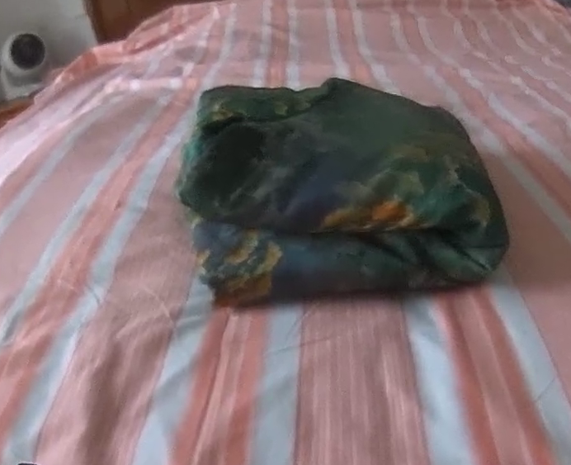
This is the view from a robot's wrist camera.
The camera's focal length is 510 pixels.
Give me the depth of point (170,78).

~115.8 cm

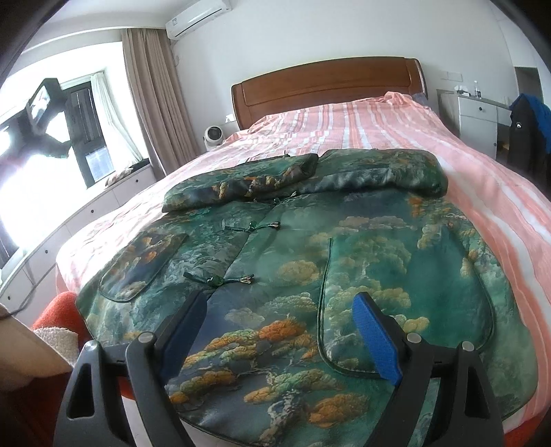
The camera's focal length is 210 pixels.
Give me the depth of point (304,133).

~103.6 cm

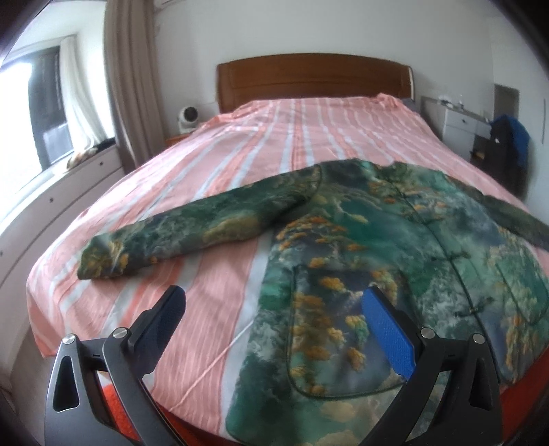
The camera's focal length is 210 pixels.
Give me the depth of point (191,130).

~172.7 cm

